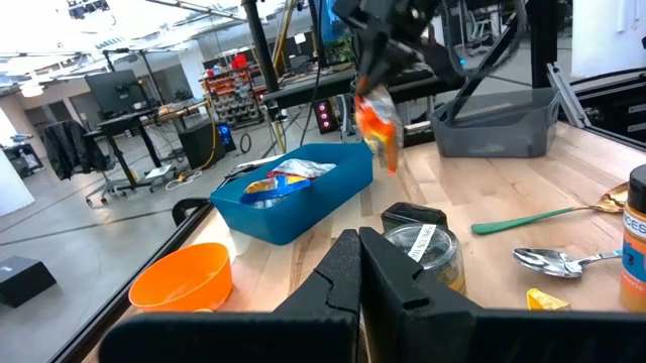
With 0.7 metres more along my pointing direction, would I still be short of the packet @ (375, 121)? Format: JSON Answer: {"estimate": false}
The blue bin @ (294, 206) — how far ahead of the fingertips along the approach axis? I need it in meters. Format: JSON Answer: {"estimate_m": 0.340}
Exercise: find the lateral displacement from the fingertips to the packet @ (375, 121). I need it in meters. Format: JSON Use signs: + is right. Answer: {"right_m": 0.056}
